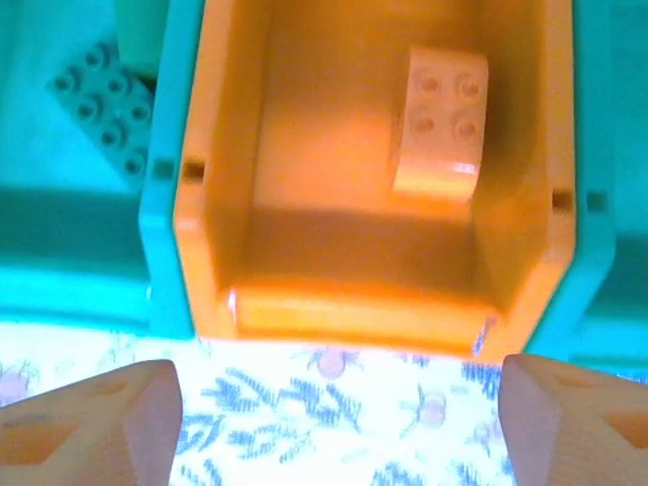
Is the pointing axis of your fingers within 2 centimetres of the orange lego at pixel <440, 137>? Write 1 for yes and 0 for no.
0
The orange lego at pixel <440, 137>: how far in front of the fingers, along the direction the hand points?
11.9 centimetres
Relative to the gripper, how far over to the left or right is the orange bin at pixel <379, 103>?
right 2.1 centimetres
Give the sideways, vertical and forward/back distances from the fingertips to the green lego at pixel <108, 108>.
left 9.5 centimetres, up 0.6 centimetres, forward 14.5 centimetres
how much further does the gripper need to advance to be level with the orange bin at pixel <379, 103>
16.6 centimetres
